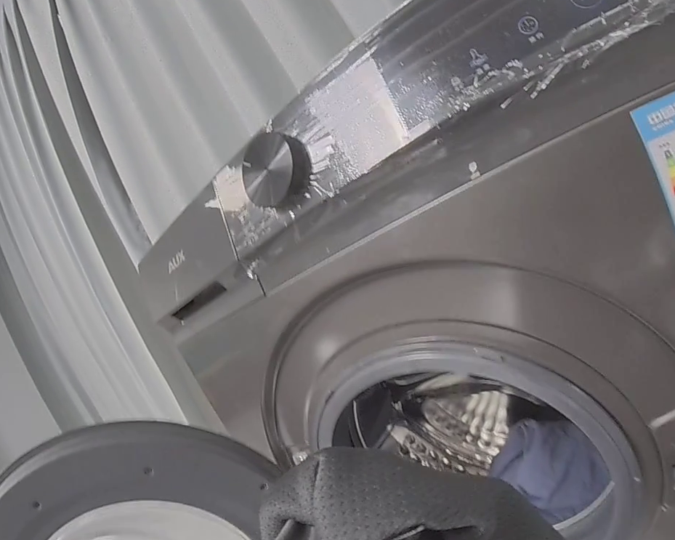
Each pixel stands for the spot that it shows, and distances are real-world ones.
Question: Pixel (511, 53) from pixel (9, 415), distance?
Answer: 158.5 inches.

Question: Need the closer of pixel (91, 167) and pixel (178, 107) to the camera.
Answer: Pixel (178, 107).

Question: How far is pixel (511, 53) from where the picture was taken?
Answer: 7.2 inches.

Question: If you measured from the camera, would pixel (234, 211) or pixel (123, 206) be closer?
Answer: Pixel (234, 211).

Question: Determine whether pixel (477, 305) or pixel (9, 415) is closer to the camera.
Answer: Pixel (477, 305).

